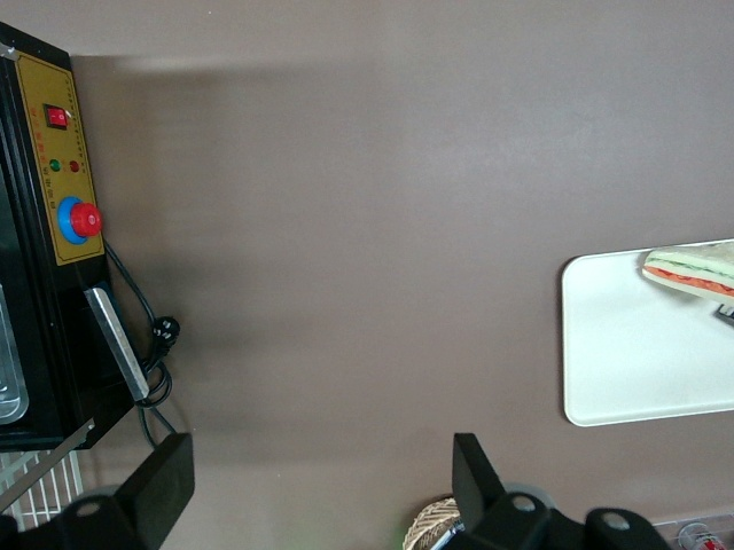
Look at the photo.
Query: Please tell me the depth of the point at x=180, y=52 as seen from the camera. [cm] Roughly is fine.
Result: About 53 centimetres.
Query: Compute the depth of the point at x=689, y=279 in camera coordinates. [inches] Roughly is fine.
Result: Its depth is about 21 inches.
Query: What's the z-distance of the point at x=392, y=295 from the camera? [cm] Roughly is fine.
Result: That's 60 centimetres.
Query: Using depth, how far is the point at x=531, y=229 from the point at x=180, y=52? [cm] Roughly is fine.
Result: Roughly 49 centimetres.
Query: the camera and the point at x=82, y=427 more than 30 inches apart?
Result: no
